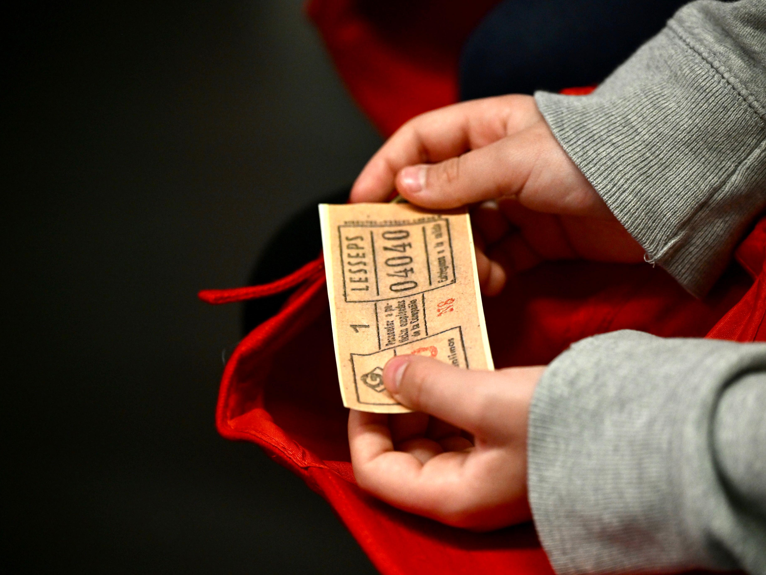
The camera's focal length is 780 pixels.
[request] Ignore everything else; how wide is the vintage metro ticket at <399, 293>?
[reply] About 5.5 centimeters
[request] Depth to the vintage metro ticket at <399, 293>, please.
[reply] About 28.6 centimeters
